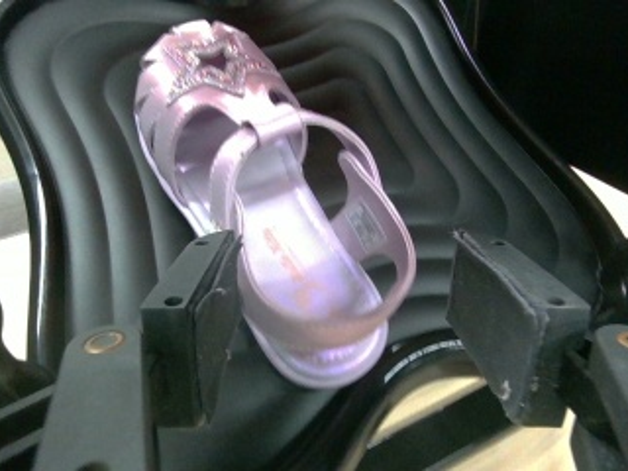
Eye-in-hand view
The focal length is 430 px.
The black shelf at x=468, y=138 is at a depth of 0.252 m.
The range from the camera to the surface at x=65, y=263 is 0.181 m.
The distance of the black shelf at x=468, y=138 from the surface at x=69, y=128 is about 0.217 m.
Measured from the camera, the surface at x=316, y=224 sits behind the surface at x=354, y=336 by 0.052 m.
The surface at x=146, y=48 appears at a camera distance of 0.237 m.
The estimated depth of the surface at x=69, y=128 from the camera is 0.209 m.
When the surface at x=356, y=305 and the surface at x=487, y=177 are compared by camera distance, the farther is the surface at x=487, y=177.
